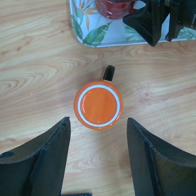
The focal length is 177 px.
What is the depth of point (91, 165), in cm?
38.3
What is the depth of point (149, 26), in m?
0.28
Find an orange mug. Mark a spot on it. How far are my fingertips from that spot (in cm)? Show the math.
Where the fingertips would meet: pixel (98, 120), depth ≈ 14.9 cm
Orange mug: pixel (98, 105), depth ≈ 29.3 cm
Forward = object depth - fingertip depth = 29.3 - 14.9 = 14.4 cm
Right of the fingertips ≈ -0.1 cm
Down from the fingertips ≈ -0.8 cm
Distance = √(forward² + right² + down²) = √(14.4² + (-0.1)² + (-0.8)²) = 14.4 cm
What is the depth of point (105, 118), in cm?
29.4
